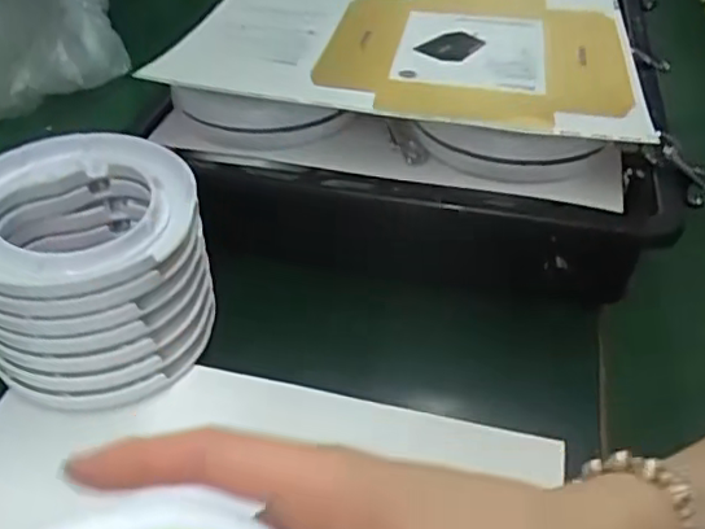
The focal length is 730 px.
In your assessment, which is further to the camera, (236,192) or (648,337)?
(648,337)

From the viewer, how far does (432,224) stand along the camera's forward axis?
0.448m

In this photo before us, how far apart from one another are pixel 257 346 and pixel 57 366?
20.6 centimetres

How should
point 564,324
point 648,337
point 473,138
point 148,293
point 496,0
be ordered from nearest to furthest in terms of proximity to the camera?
point 148,293
point 473,138
point 564,324
point 496,0
point 648,337

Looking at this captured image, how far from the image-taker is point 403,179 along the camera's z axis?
45.4 centimetres

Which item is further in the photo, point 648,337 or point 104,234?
point 648,337

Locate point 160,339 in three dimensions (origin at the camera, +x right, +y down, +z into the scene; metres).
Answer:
(-0.105, 0.041, 0.391)

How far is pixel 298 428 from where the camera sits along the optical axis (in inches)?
16.40

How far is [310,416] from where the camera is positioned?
415mm

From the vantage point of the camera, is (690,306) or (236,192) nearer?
(236,192)

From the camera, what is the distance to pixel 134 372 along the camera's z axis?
0.393 m

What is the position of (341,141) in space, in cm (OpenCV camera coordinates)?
(-0.7, -7.6, 45.2)

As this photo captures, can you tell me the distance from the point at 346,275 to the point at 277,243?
53mm

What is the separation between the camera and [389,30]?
535 mm

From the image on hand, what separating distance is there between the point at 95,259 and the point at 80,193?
73 millimetres

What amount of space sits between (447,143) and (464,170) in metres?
0.020

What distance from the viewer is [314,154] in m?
0.463

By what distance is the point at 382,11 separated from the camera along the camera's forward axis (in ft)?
1.760

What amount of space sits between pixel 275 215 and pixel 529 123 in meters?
0.166

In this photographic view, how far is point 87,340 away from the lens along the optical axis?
1.211 ft

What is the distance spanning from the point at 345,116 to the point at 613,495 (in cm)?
26.9

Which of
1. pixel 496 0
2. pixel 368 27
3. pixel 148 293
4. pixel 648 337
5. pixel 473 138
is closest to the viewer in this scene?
pixel 148 293

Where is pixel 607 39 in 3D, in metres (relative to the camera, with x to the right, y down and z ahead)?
(0.211, -0.187, 0.615)
